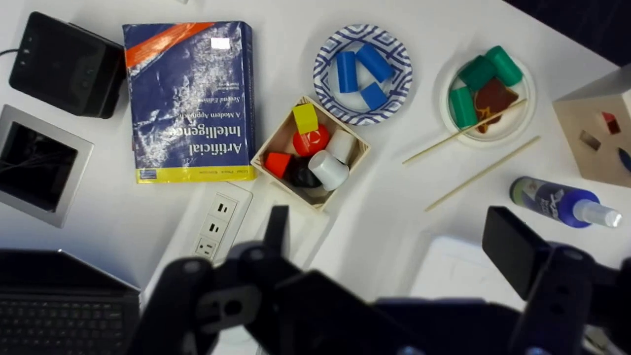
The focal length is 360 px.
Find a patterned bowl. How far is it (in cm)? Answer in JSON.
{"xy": [403, 74], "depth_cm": 56.0}
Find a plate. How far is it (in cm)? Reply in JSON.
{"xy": [527, 106], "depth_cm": 57.9}
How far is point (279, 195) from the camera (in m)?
0.62
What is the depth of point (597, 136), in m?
0.52
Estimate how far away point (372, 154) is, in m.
0.61
